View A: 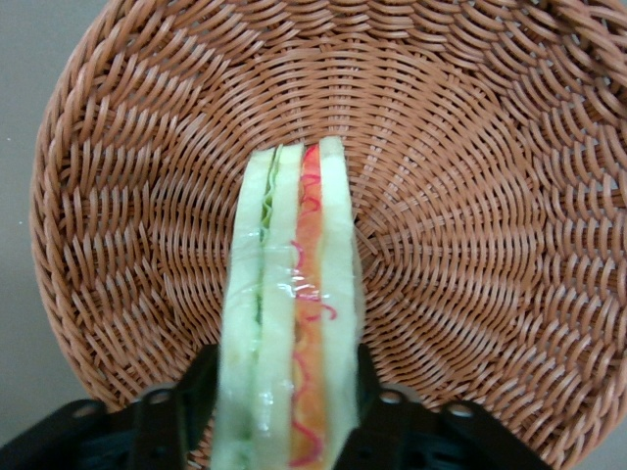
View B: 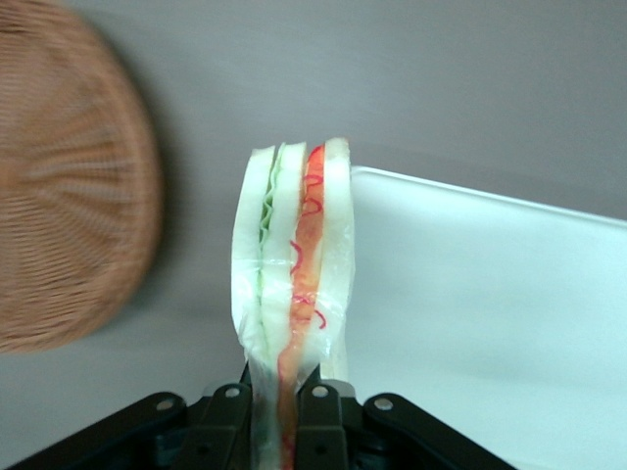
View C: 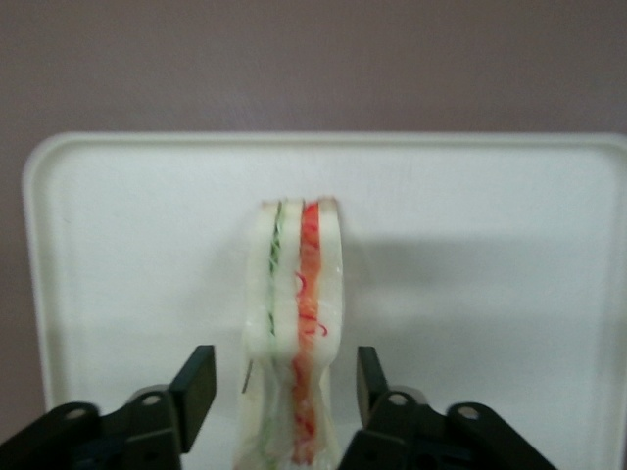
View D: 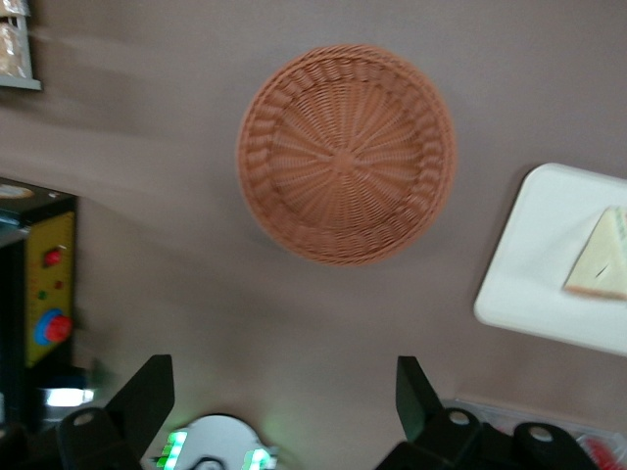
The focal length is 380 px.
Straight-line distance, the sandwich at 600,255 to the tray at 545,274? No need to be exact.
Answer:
84 millimeters
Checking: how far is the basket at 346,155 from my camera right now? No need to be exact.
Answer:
549 millimeters
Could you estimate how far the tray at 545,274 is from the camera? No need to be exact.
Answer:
602 millimeters
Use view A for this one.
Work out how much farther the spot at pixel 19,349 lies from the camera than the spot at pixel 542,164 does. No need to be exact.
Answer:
64 millimeters
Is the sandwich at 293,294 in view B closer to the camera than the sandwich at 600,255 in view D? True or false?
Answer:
true
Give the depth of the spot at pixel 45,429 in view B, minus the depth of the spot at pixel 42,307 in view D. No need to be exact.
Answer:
-171 millimeters
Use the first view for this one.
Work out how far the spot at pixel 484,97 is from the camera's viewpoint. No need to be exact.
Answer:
188 millimeters
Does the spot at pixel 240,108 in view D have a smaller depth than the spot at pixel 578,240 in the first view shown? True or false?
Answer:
false
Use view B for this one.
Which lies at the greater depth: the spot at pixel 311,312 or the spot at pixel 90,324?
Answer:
the spot at pixel 90,324
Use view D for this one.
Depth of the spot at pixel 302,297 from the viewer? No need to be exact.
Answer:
638 millimeters
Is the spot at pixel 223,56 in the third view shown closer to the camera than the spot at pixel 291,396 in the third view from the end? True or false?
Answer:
false
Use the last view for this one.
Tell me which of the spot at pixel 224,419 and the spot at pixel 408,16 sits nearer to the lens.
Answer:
the spot at pixel 408,16
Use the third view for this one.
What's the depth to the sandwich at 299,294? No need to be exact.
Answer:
193 millimeters
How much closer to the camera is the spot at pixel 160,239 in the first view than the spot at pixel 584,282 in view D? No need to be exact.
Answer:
385 millimeters
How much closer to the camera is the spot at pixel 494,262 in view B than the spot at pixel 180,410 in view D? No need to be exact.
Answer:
403 millimeters
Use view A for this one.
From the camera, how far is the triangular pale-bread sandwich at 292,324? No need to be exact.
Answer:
136 millimeters
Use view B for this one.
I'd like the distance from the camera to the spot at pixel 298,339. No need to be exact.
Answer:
132 millimeters
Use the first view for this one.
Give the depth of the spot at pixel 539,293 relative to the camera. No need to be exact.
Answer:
204 millimeters
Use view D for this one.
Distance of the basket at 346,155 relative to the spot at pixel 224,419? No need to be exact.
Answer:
519 millimeters
